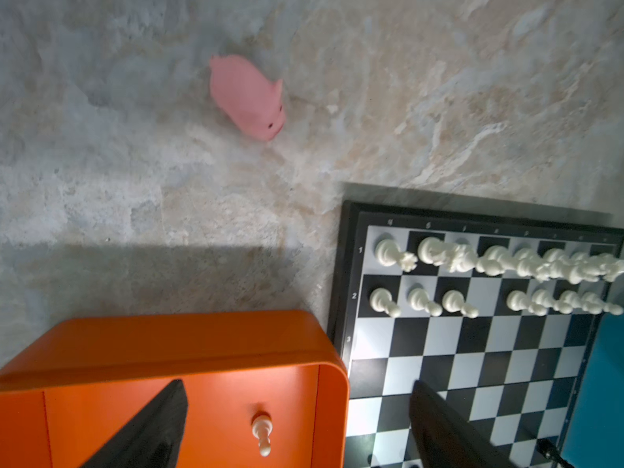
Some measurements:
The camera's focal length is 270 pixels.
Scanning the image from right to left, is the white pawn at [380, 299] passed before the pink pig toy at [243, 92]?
yes
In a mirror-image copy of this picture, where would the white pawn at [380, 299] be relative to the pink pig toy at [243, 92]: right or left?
left
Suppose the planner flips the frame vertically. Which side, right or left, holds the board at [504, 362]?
right
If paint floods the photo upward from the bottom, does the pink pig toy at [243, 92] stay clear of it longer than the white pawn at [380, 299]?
yes
